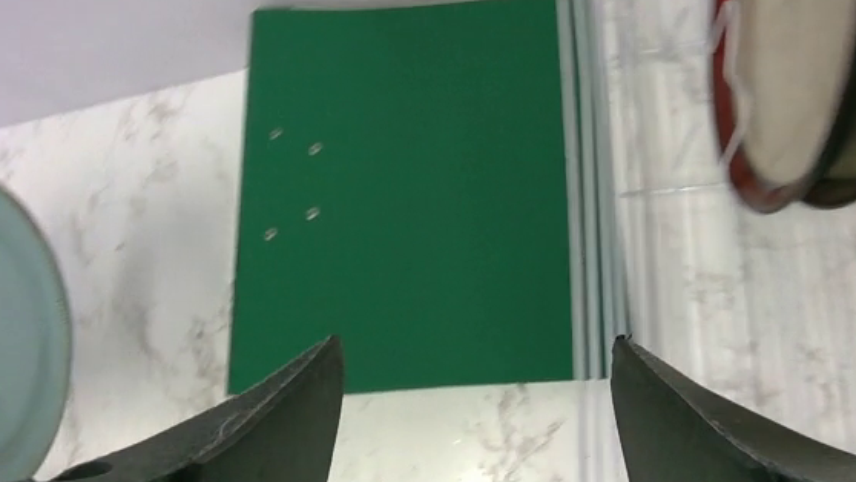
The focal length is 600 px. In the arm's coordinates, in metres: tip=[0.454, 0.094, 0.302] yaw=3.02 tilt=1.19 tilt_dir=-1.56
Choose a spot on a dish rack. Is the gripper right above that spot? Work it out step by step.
Dish rack: pixel (829, 321)
Spot straight below the gripper: (612, 423)
Offset right in the picture ≈ 0.141 m
Offset up in the picture ≈ 0.059 m
Picture right, in the arm's axes = (cos(yaw), sin(yaw)) = (cos(3.02), sin(3.02)) = (-0.993, 0.121)
Picture up, in the arm's axes = (-sin(yaw), cos(yaw)) = (-0.121, -0.993)
Move = offset right * picture right + offset up * picture up = 0.141 * (-0.993, 0.121) + 0.059 * (-0.121, -0.993) = (-0.147, -0.042) m
New position = tip + move = (0.454, 0.094) + (-0.147, -0.042) = (0.307, 0.052) m
Length of the move = sqrt((-0.147)^2 + (-0.042)^2) = 0.153 m
Lined up (within 0.02 m)? 0.153 >= 0.02, so no
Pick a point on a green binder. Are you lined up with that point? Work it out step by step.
Green binder: pixel (402, 232)
Spot straight below the gripper: (612, 423)
Offset right in the picture ≈ -0.136 m
Offset up in the picture ≈ 0.137 m
Picture right, in the arm's axes = (cos(yaw), sin(yaw)) = (cos(3.02), sin(3.02)) = (-0.993, 0.121)
Picture up, in the arm's axes = (-sin(yaw), cos(yaw)) = (-0.121, -0.993)
Move = offset right * picture right + offset up * picture up = -0.136 * (-0.993, 0.121) + 0.137 * (-0.121, -0.993) = (0.118, -0.152) m
New position = tip + move = (0.454, 0.094) + (0.118, -0.152) = (0.572, -0.058) m
Length of the move = sqrt(0.118^2 + (-0.152)^2) = 0.192 m
Lined up (within 0.02 m)? 0.192 >= 0.02, so no
